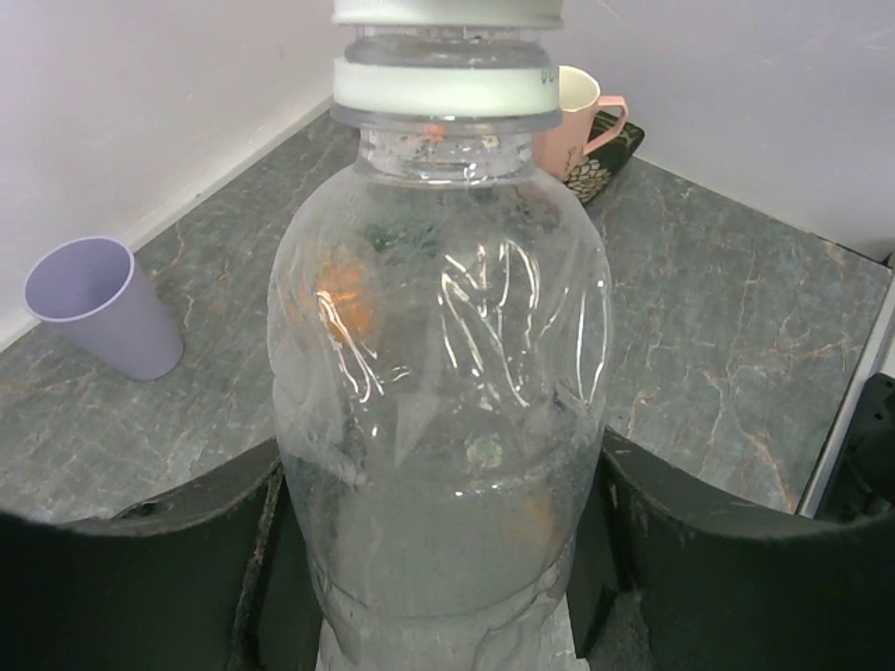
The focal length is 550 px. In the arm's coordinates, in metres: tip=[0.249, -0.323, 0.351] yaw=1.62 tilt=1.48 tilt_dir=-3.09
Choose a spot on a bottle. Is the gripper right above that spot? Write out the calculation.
Bottle: pixel (439, 332)
Where the gripper would land: (449, 405)
Gap right in the image ~ 0.002 m
Gap up in the image ~ -0.029 m (as if seen from straight overhead; perspective puts the point's pixel above the landing spot)
Image right, in the arm's axes = (cos(yaw), sin(yaw)) = (cos(1.62), sin(1.62)) = (-0.049, 0.999)
Image up, in the arm's axes = (-sin(yaw), cos(yaw)) = (-0.999, -0.049)
Move = gap right * image right + gap up * image up = 0.002 * (-0.049, 0.999) + (-0.029) * (-0.999, -0.049) = (0.029, 0.003) m
Goal = tip + move = (0.249, -0.323) + (0.029, 0.003) = (0.278, -0.320) m
Distance to move = sqrt(0.029**2 + 0.003**2) = 0.029 m
Lined up (within 0.02 m)? 0.029 >= 0.02, so no
